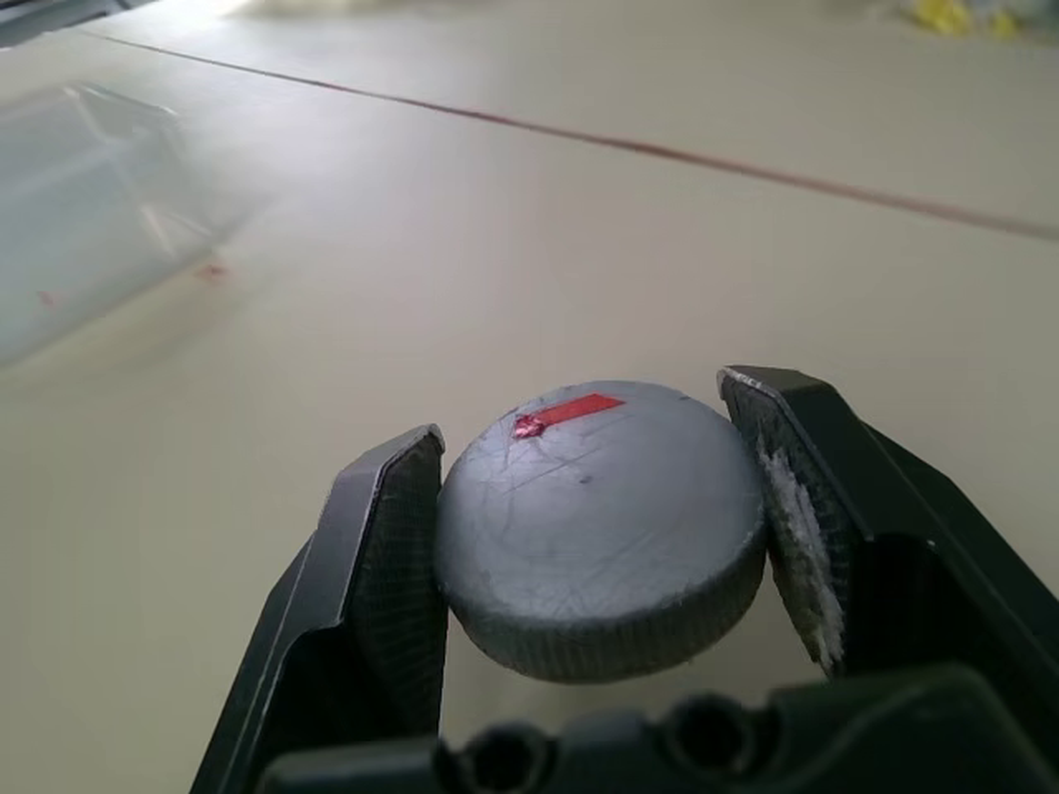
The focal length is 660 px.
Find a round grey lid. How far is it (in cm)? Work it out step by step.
Location: (599, 530)
Opposite edges: (437, 532), (765, 532)
Size in the image = 765 - 437 = 328 px
Actual size: about 4.0 cm
Distance from the camera = focal length * actual size / size in the image = 660 * 4.0 / 328 = 8.0 cm
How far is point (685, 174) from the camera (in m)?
0.198
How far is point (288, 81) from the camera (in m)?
0.328
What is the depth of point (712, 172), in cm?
19.7
